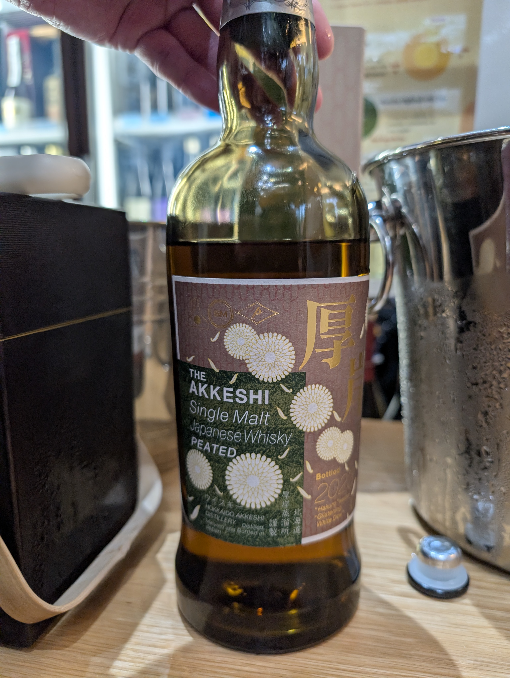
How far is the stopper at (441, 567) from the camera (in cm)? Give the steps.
Edge pixels: (437, 535), (438, 598)
Physical span ≈ 2.9 cm
Apparent span = √((438 − 437)² + (598 − 535)²) = 63 px
Focal length ≈ 470 px
Distance = focal length × physical span ÷ apparent span = 470 × 2.9 ÷ 63 = 21.6 cm
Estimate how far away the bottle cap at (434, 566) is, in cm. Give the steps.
Edge pixels: (437, 535), (437, 598)
Physical span ≈ 2.9 cm
Apparent span = 598 − 535 = 63 px
Distance = focal length × physical span ÷ apparent span = 470 × 2.9 ÷ 63 = 21.6 cm
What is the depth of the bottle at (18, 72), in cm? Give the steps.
Edge pixels: (18, 29), (18, 125)
Physical span ≈ 29.4 cm
Apparent span = 125 − 29 = 96 px
Distance = focal length × physical span ÷ apparent span = 470 × 29.4 ÷ 96 = 143.9 cm
